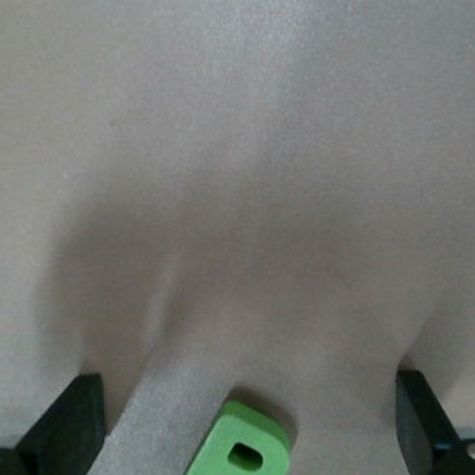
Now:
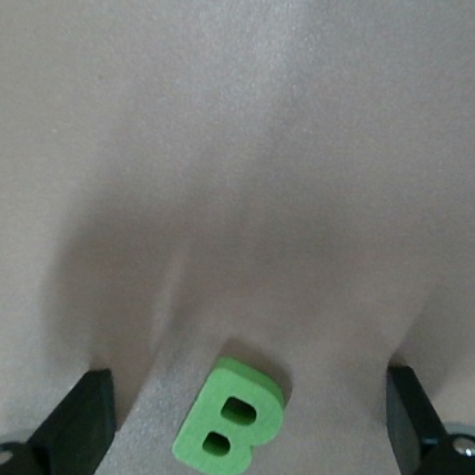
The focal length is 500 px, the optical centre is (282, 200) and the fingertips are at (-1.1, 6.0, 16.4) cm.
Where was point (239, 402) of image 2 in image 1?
[246, 448]
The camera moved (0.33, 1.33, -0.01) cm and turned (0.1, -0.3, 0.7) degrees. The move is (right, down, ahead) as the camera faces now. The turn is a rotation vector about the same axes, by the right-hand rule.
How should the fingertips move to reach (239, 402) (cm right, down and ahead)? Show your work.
Same point in image 1: (246, 448)
Lens distortion: small
Without the rotation = (246, 448) rotated by (-0.1, 0.3, -0.7) degrees = (252, 449)
Shift in y = 449 - 402 = 47 px
Pixels from centre = 449 - 200 = 249 px
Depth = (focal length · move down - pixels from centre · move ahead) / shift = (500 · 1.33 - 249 · (-0.01)) / 47 = (665 - (-2.49)) / 47 = 667.49 / 47 = 14.2 cm
Right of the camera = (x - centre x) · depth / focal length = (239 - 282) · 14.2 / 500 = -1.2 cm
Down from the camera = (y - centre y) · depth / focal length = (402 - 200) · 14.2 / 500 = 5.7 cm
Offset = (right, down, depth) - fingertips = (-1.2, 5.7, 14.2) - (-1.1, 6.0, 16.4) = (-0.1, -0.3, -2.2) cm
Between the fingers? yes
